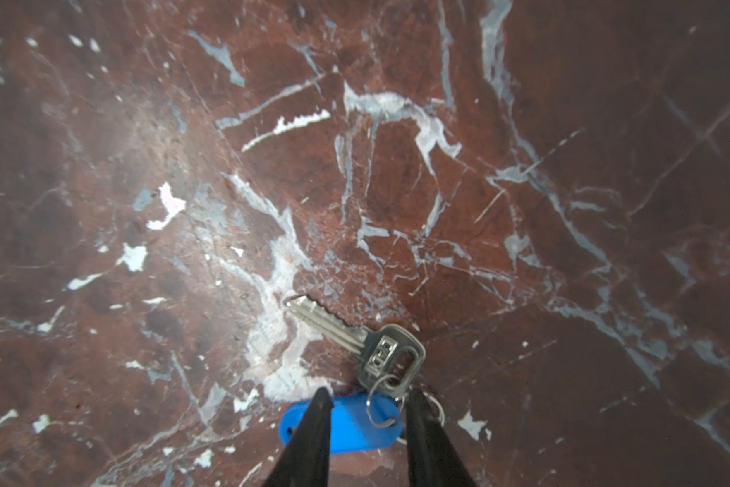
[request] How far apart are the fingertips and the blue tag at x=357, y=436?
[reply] 0.024 metres
